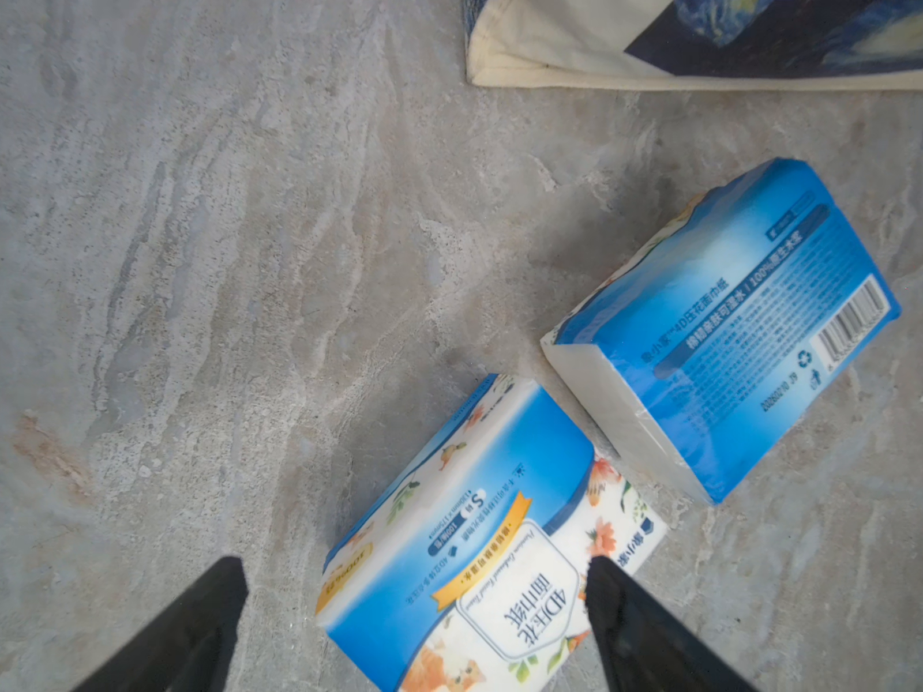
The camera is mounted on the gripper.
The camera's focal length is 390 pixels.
Lateral offset direction of the floral blue-and-white tissue pack near (703,347) relative to the TCP: left or right? Answer in JSON.
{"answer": "right"}
How far should I advance the hand so its fingertips are level with the floral blue-and-white tissue pack near (703,347) (cm)? No need to be exact. Answer in JSON.
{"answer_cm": 9}
